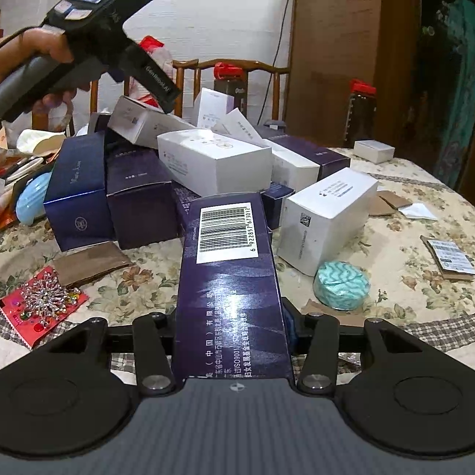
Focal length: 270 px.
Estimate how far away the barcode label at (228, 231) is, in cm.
13.0
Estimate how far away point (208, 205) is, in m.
0.145
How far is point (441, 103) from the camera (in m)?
0.750
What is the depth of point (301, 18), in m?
1.056
